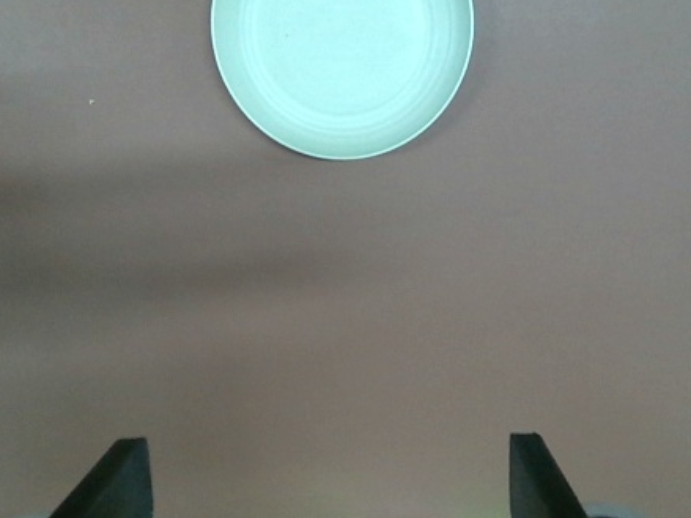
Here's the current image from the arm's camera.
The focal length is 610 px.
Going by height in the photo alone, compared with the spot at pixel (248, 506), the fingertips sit higher.
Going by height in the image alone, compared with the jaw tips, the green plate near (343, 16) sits higher.
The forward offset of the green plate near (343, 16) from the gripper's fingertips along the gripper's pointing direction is 0.40 m.
